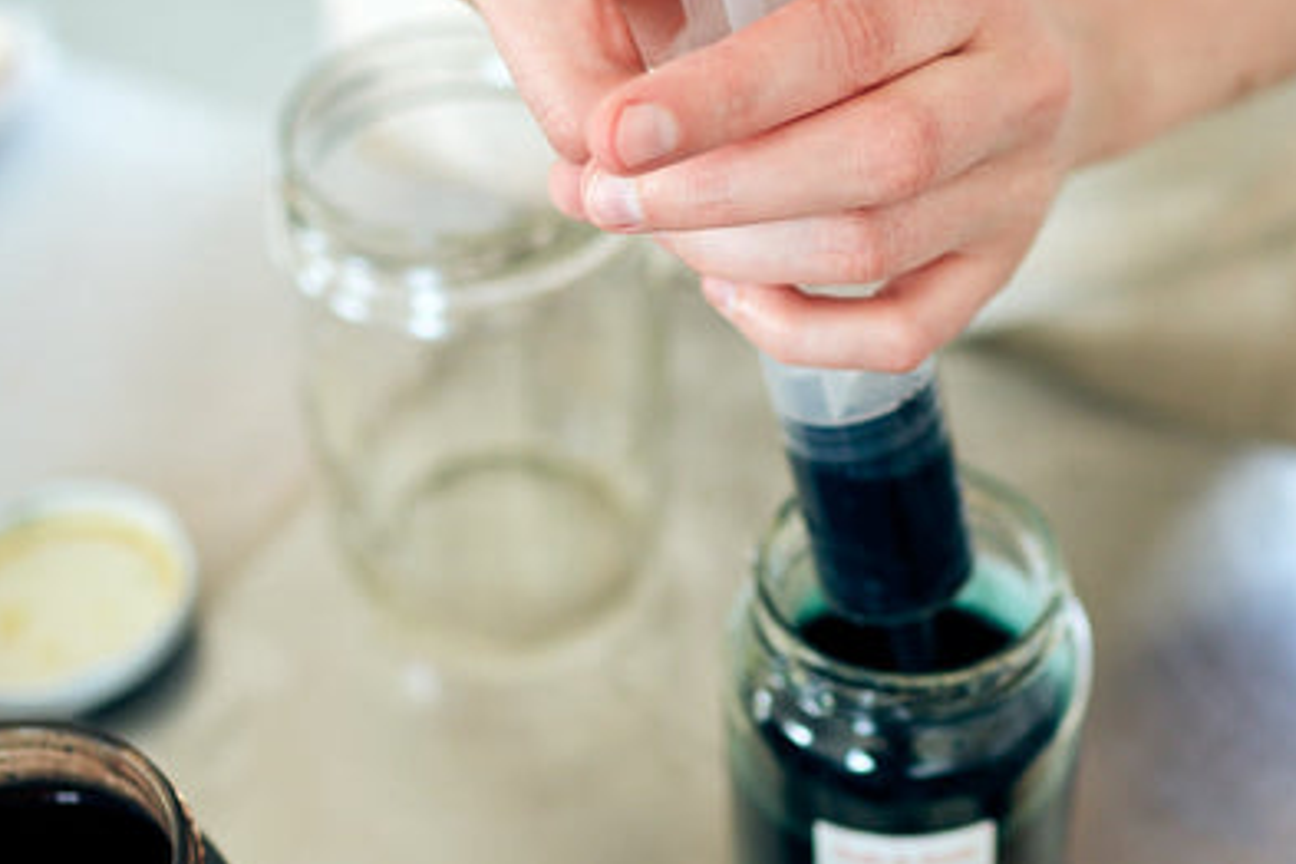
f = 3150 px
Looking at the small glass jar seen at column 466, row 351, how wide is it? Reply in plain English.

That'd be about 76 millimeters.

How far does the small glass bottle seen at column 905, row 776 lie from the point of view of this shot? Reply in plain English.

That's 511 millimeters.

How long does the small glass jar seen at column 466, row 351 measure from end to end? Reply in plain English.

It's 133 millimeters long.

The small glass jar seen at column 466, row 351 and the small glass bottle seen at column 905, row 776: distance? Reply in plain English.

They're about 196 millimeters apart.

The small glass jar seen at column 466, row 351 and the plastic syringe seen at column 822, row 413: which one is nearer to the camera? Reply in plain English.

It's the plastic syringe.

